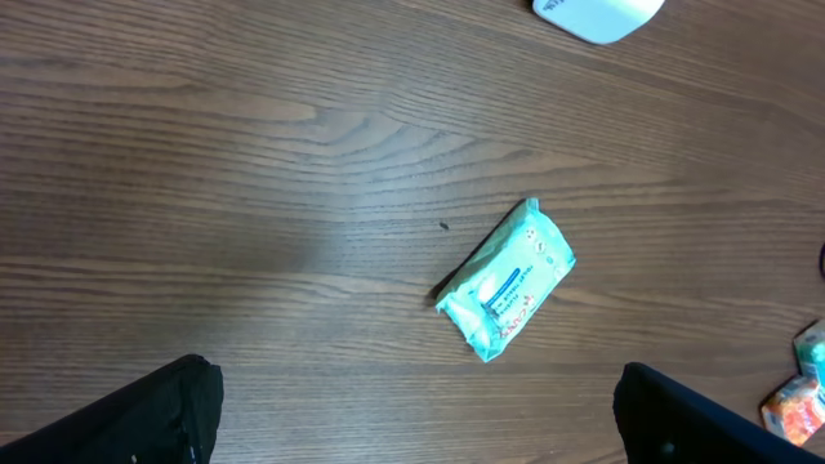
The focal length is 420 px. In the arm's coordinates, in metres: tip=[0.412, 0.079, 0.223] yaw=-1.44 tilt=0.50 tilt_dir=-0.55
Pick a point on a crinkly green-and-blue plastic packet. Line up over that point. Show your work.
Crinkly green-and-blue plastic packet: at (503, 284)
Going straight down, the gripper lands at: (311, 255)
Gap right in the picture: about 0.148 m
Gap up in the picture: about -0.024 m
Picture right, in the arm's axes = (cos(yaw), sin(yaw)) = (cos(-1.44), sin(-1.44)) = (0.130, -0.991)
Picture up, in the arm's axes = (-sin(yaw), cos(yaw)) = (0.991, 0.130)
Move = gap right * picture right + gap up * picture up = 0.148 * (0.130, -0.991) + (-0.024) * (0.991, 0.130) = (-0.005, -0.150) m
Goal = tip + move = (0.412, 0.079) + (-0.005, -0.150) = (0.407, -0.071) m
Distance to move = sqrt((-0.005)^2 + (-0.150)^2) = 0.150 m
Lined up already (within 0.02 m)? 0.150 >= 0.02, so no
